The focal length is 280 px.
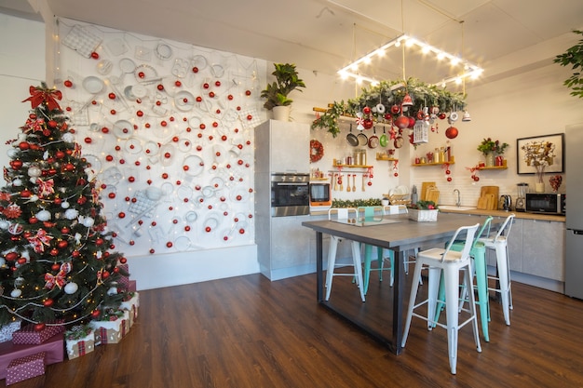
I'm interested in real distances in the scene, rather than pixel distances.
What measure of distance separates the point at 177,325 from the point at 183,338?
0.26 m

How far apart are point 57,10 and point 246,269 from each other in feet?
11.9

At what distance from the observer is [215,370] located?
1.95 m

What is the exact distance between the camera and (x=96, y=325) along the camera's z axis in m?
2.26

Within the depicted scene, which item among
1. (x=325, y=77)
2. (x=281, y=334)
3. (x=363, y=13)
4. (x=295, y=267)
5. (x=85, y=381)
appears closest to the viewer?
(x=85, y=381)

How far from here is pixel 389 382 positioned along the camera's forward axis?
70.9 inches

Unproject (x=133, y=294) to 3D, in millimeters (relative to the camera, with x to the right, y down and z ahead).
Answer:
(-1524, 971, 2721)

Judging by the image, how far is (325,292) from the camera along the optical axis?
10.9 feet

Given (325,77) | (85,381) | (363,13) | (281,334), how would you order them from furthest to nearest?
1. (325,77)
2. (363,13)
3. (281,334)
4. (85,381)

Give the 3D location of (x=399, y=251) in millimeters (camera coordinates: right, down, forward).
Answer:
(794, 422, 2062)

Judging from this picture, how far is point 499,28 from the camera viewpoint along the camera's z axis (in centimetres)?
317

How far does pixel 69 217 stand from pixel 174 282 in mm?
1751

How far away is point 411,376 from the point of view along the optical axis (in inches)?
73.3

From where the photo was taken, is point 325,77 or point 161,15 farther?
point 325,77

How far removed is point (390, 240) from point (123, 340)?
230 centimetres

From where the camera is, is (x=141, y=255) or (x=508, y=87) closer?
(x=141, y=255)

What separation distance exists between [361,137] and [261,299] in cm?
337

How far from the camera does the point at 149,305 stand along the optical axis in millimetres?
2986

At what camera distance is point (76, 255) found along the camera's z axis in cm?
215

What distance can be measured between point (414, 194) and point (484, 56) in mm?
2401

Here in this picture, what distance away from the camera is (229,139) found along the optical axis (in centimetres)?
394

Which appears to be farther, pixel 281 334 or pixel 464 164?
pixel 464 164

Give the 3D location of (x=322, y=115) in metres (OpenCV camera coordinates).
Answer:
(0.48, -1.20, 4.33)
